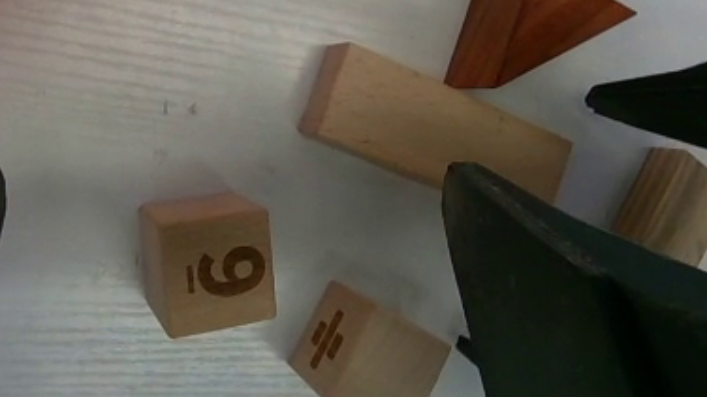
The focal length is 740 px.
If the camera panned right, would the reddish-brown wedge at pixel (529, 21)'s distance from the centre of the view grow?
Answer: no
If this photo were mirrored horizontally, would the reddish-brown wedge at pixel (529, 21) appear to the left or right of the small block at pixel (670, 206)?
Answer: right
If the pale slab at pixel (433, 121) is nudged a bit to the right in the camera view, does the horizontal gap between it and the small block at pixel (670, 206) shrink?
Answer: yes
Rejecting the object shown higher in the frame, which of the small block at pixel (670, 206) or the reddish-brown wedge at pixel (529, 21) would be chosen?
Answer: the small block
